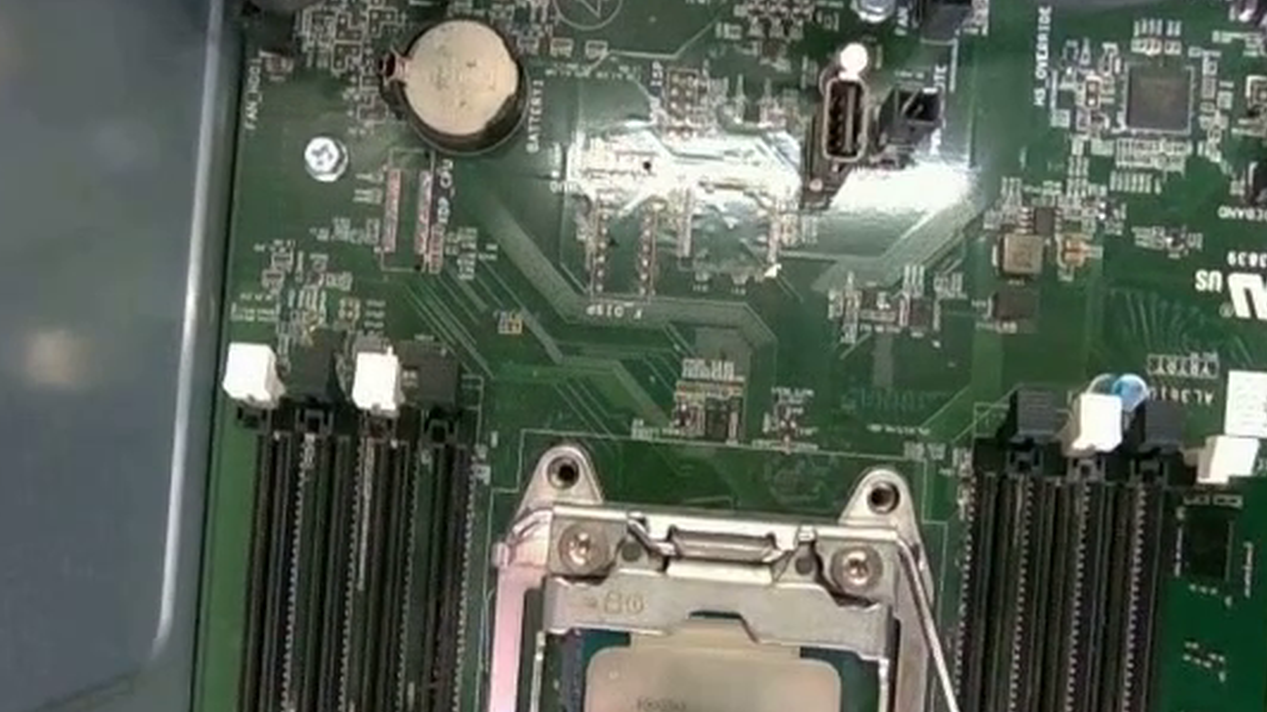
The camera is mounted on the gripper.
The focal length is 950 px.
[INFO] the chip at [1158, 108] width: 1.1 cm
